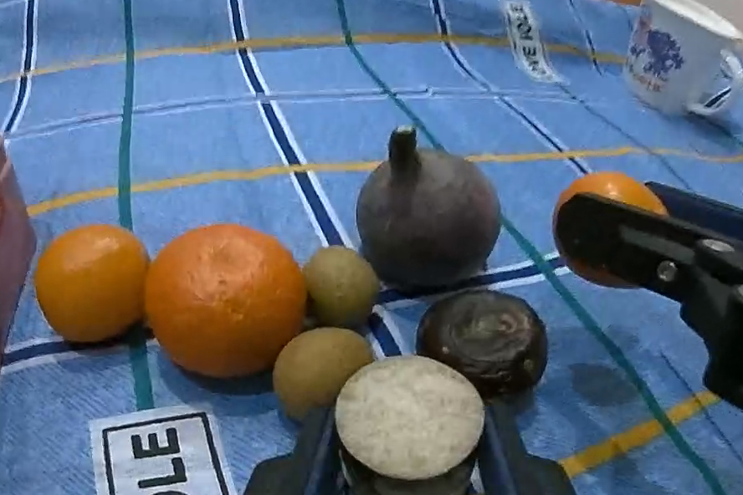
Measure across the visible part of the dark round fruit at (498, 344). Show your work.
Actual size ≈ 3.8 cm
Opposite edges: (434, 303), (542, 373)
Size in the image = sqrt((542 - 434)^2 + (373 - 303)^2) = 129 px
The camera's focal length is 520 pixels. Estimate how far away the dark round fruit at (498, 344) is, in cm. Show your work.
Distance = focal length * actual size / size in the image = 520 * 3.8 / 129 = 15.3 cm
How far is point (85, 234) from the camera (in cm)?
13.4
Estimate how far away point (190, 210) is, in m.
0.19
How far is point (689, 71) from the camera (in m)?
0.36
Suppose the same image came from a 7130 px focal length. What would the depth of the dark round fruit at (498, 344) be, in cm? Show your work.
Distance = focal length * actual size / size in the image = 7130 * 3.8 / 129 = 210.0 cm
